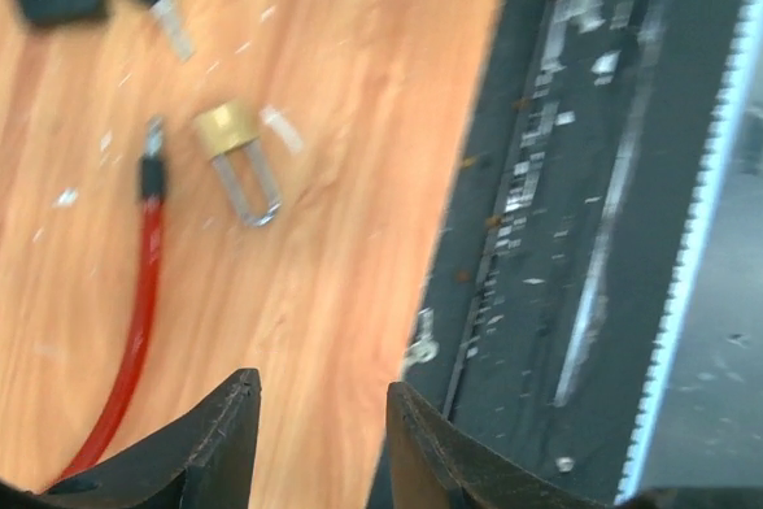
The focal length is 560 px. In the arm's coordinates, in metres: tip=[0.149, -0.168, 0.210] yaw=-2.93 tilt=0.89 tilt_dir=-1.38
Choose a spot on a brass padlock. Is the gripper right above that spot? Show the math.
Brass padlock: pixel (227, 122)
Going straight down, the gripper lands at: (315, 353)
Gap right in the picture ≈ -0.054 m
Gap up in the picture ≈ 0.134 m
Picture right, in the arm's axes = (cos(yaw), sin(yaw)) = (cos(-2.93), sin(-2.93)) = (-0.978, -0.210)
Picture up, in the arm's axes = (-sin(yaw), cos(yaw)) = (0.210, -0.978)
Move = gap right × picture right + gap up × picture up = -0.054 × (-0.978, -0.210) + 0.134 × (0.210, -0.978) = (0.081, -0.120) m
Goal = tip + move = (0.149, -0.168) + (0.081, -0.120) = (0.230, -0.288) m
Length of the move = √(0.081² + (-0.120)²) = 0.145 m
Lined up (within 0.02 m)? 0.145 ≥ 0.02, so no
